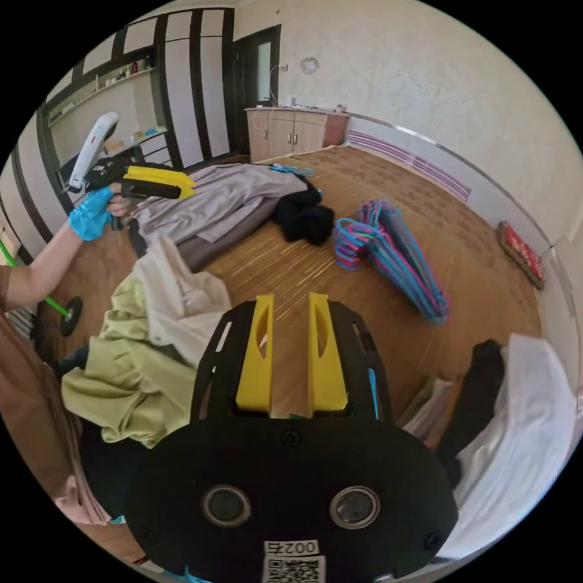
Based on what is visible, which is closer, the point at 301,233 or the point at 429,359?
the point at 429,359

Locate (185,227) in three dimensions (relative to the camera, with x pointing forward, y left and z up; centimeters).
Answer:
(62.8, 42.7, 25.9)

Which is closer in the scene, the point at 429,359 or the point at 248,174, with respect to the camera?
the point at 429,359

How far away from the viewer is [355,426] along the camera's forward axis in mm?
45

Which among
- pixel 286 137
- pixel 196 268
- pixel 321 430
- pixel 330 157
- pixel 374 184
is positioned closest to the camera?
pixel 321 430

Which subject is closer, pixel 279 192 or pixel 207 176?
pixel 279 192

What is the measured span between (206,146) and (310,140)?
2.44m

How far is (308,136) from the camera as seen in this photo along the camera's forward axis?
1725 millimetres

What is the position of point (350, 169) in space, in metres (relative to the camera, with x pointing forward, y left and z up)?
(1.267, -0.495, 1.027)

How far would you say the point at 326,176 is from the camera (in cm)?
110.9

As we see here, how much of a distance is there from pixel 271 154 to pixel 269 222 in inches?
91.83

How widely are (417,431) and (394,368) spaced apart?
18.9cm

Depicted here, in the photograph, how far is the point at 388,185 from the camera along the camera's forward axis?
1.14m

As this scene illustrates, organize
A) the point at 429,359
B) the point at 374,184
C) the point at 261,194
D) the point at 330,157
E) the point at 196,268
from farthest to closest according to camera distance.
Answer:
1. the point at 330,157
2. the point at 374,184
3. the point at 261,194
4. the point at 196,268
5. the point at 429,359

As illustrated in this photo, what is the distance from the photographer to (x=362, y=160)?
1.50 m

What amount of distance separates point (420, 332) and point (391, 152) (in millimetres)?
2227

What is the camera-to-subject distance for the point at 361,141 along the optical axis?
5.659ft

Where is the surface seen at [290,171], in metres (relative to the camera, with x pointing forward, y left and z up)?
(0.977, 0.004, 0.745)

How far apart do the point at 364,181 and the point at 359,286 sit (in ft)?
3.30

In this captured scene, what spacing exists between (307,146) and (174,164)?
2582mm

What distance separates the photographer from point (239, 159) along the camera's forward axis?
316.5cm

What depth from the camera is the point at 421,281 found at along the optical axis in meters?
0.43

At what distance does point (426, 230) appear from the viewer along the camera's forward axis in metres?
0.81
